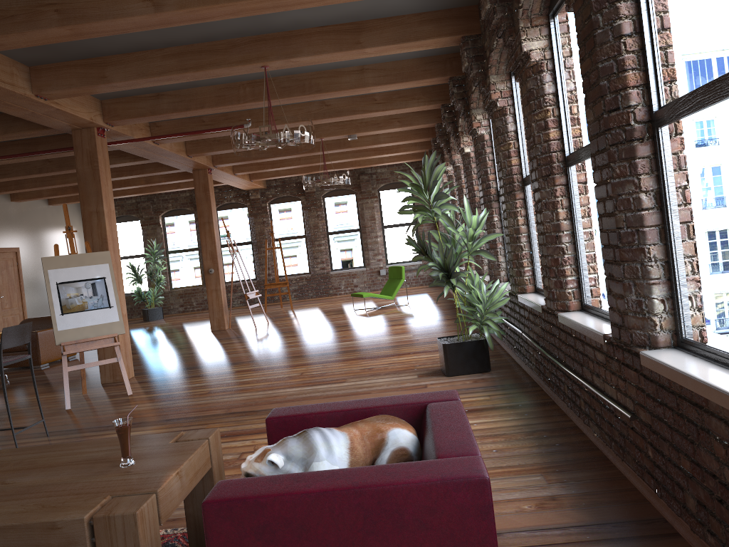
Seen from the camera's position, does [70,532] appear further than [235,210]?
No

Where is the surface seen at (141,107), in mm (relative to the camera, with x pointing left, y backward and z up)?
(2669, -7541, 1631)

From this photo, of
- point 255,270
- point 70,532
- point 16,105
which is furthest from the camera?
point 255,270

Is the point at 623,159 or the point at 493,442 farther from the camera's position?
the point at 493,442

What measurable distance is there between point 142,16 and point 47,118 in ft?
9.97

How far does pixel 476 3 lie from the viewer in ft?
19.1

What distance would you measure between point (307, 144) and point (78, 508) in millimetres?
4694

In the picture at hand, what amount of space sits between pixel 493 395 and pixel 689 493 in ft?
8.34

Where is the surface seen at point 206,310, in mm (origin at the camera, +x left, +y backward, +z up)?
(4223, -16889, -1781)

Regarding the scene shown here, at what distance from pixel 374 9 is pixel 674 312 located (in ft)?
13.0

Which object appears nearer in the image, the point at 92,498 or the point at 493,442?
the point at 92,498

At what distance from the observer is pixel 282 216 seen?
55.7 feet

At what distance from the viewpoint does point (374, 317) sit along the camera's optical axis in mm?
11205

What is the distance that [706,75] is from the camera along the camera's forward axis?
7.69 feet

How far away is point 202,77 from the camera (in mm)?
6208

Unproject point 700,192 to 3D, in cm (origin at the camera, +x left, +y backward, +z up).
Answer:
(-130, -244, 20)

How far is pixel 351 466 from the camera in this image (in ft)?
7.72

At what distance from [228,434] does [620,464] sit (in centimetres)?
281

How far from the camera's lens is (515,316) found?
6018mm

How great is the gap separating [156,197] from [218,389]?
11.6 m

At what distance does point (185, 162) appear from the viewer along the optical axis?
10.9 m

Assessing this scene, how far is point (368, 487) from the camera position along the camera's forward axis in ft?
6.07

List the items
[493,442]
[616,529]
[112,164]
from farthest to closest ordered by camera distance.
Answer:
1. [112,164]
2. [493,442]
3. [616,529]
